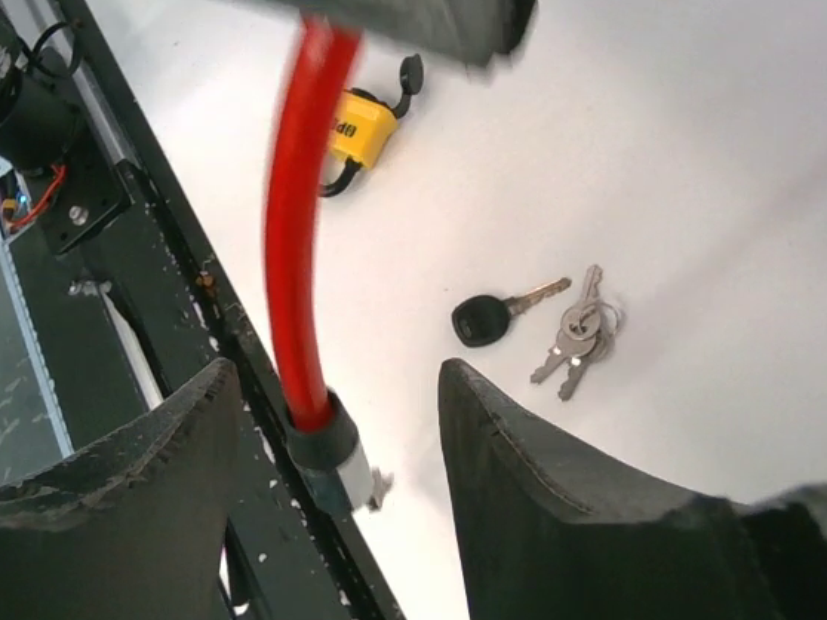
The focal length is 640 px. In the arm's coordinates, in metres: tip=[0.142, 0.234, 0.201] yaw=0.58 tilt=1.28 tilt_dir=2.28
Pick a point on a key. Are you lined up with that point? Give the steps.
Key: at (485, 315)
Where the gripper would land if lowered straight down: (489, 458)
Gap right in the picture ~ 0.005 m
Gap up in the picture ~ 0.072 m
Picture right, in the arm's axes = (cos(yaw), sin(yaw)) = (cos(0.58), sin(0.58)) = (0.836, 0.548)
Picture up, in the arm's axes = (-sin(yaw), cos(yaw)) = (-0.548, 0.836)
Move = gap right * picture right + gap up * picture up = 0.005 * (0.836, 0.548) + 0.072 * (-0.548, 0.836) = (-0.035, 0.063) m
Goal = tip + move = (0.142, 0.234) + (-0.035, 0.063) = (0.107, 0.297) m
Length of the move = sqrt((-0.035)**2 + 0.063**2) = 0.072 m
Lined up (within 0.02 m)? 0.072 >= 0.02, so no
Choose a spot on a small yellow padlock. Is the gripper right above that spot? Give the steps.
Small yellow padlock: at (368, 120)
Where the gripper would land if lowered straight down: (489, 458)
Gap right in the picture ~ -0.048 m
Gap up in the picture ~ 0.191 m
Picture right, in the arm's axes = (cos(yaw), sin(yaw)) = (cos(0.58), sin(0.58)) = (0.836, 0.548)
Picture up, in the arm's axes = (-sin(yaw), cos(yaw)) = (-0.548, 0.836)
Move = gap right * picture right + gap up * picture up = -0.048 * (0.836, 0.548) + 0.191 * (-0.548, 0.836) = (-0.145, 0.133) m
Goal = tip + move = (0.142, 0.234) + (-0.145, 0.133) = (-0.003, 0.367) m
Length of the move = sqrt((-0.145)**2 + 0.133**2) = 0.197 m
Lined up (within 0.02 m)? 0.197 >= 0.02, so no
